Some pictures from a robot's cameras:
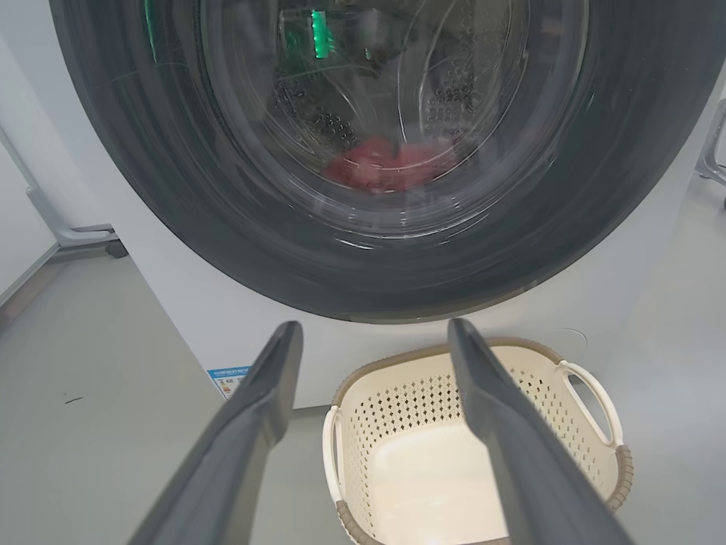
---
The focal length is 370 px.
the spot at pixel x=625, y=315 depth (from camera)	456 mm.
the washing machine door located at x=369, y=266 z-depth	369 mm.
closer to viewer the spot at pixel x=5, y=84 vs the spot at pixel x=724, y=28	The spot at pixel x=724, y=28.
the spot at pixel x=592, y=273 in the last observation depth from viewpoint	412 mm.
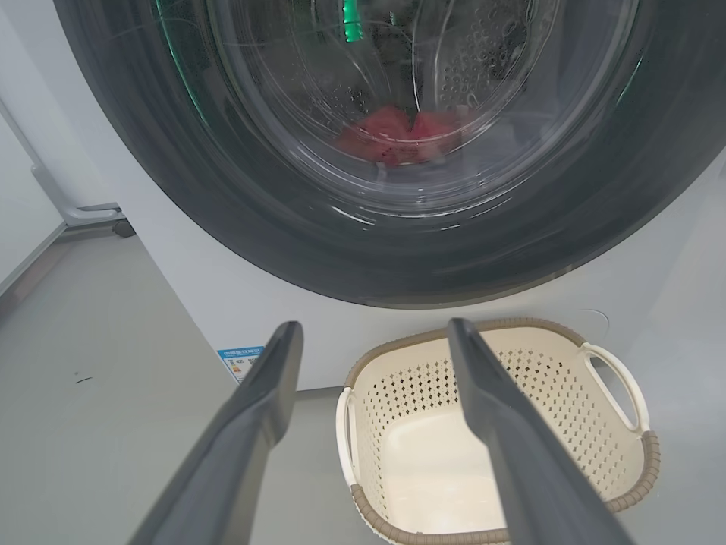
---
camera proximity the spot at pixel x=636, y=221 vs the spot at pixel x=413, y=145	The spot at pixel x=636, y=221.
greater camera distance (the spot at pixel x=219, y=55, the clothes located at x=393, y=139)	The clothes located at x=393, y=139.
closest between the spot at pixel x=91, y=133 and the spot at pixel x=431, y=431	The spot at pixel x=91, y=133.
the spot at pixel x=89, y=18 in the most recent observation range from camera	222 mm.
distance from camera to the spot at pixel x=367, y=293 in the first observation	376 mm.
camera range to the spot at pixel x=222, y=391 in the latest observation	593 mm.
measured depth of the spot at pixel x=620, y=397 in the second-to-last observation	523 mm.
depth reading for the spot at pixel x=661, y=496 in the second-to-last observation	418 mm.
